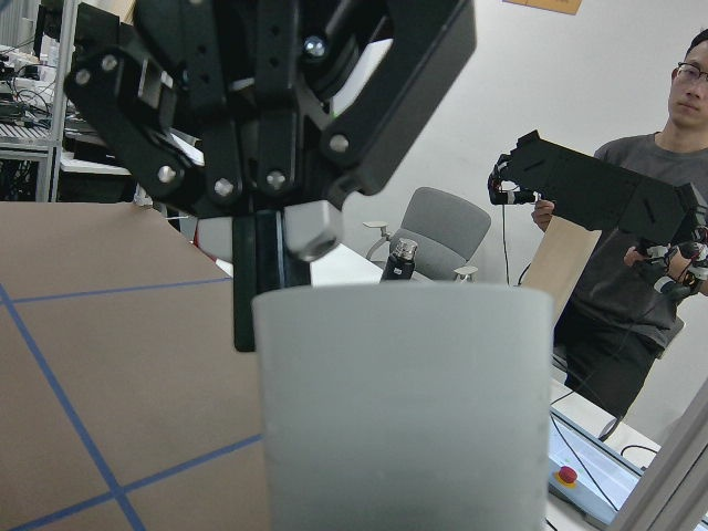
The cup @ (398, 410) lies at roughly 4 inches from the camera.
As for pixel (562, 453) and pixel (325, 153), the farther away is pixel (562, 453).
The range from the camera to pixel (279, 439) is 4 inches.
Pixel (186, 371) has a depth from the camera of 29 inches.
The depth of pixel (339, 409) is 4 inches.
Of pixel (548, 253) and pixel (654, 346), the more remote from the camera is pixel (654, 346).
